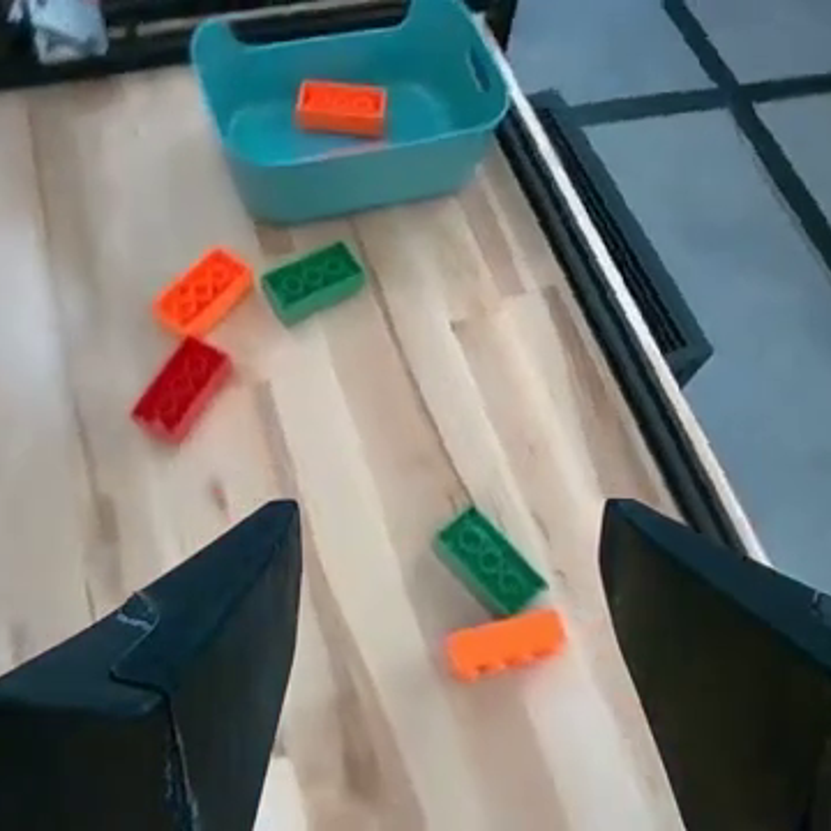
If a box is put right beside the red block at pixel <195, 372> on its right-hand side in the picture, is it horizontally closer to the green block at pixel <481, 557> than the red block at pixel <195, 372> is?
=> yes
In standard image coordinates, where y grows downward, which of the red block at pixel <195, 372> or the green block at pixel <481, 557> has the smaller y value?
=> the red block
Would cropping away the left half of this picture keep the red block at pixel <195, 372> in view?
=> no
